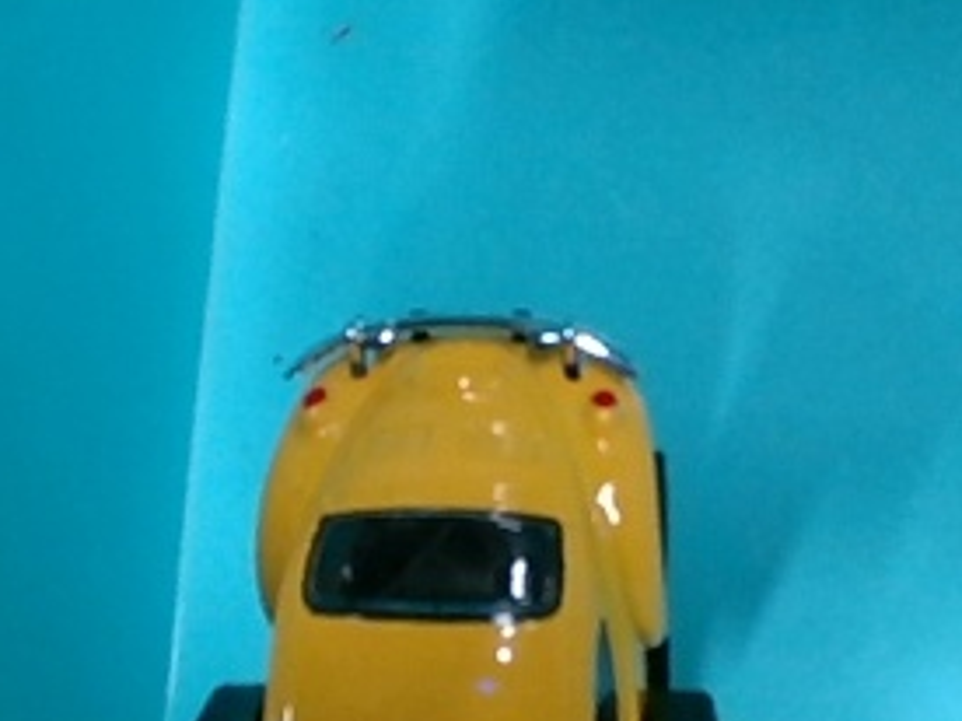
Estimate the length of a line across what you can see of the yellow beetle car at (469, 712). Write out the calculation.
Physical size: about 3.8 cm
Edge pixels: (264, 712), (641, 712)
Size in the image = 641 - 264 = 377 px
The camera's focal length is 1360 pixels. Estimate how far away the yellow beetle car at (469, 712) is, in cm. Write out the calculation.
Distance from the camera = focal length * physical size / size in the image = 1360 * 3.8 / 377 = 13.7 cm
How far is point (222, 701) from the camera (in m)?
0.15
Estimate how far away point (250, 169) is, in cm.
20.6
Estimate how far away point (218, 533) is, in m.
0.21
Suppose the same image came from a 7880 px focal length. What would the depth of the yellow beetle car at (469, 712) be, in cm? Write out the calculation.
Distance from the camera = focal length * physical size / size in the image = 7880 * 3.8 / 377 = 79.4 cm
